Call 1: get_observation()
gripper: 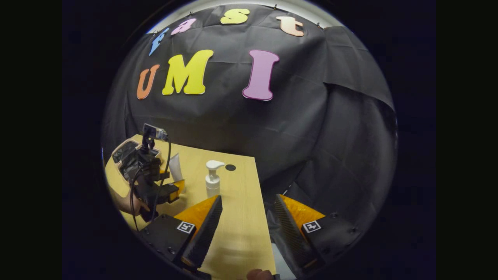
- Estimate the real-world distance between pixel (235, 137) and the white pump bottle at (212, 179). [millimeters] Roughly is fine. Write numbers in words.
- Four hundred forty-four millimetres
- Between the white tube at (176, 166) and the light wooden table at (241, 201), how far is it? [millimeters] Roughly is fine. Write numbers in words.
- Two hundred eighty-eight millimetres
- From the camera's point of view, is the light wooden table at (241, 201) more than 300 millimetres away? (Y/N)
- Y
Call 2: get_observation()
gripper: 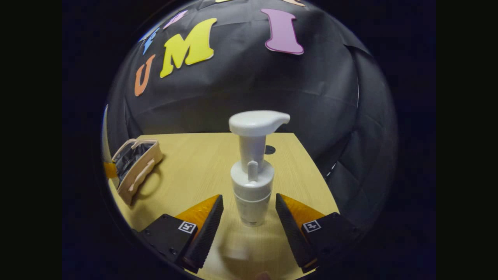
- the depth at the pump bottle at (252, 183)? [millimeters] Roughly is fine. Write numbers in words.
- One hundred fourteen millimetres
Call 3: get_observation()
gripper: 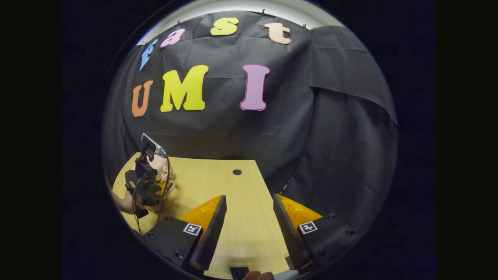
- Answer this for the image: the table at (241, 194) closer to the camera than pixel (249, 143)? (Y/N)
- Y
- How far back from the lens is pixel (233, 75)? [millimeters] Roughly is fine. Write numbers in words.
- Six hundred twenty-six millimetres
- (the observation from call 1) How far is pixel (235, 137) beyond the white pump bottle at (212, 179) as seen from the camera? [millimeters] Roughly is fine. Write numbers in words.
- Three hundred ninety-seven millimetres
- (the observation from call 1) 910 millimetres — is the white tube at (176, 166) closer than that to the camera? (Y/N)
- Y
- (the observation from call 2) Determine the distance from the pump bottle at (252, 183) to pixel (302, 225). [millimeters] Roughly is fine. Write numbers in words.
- Sixty-two millimetres
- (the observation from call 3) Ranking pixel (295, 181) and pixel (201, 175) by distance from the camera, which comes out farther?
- Pixel (295, 181)
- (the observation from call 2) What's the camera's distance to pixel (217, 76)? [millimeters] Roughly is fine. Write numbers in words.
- Four hundred sixty-seven millimetres
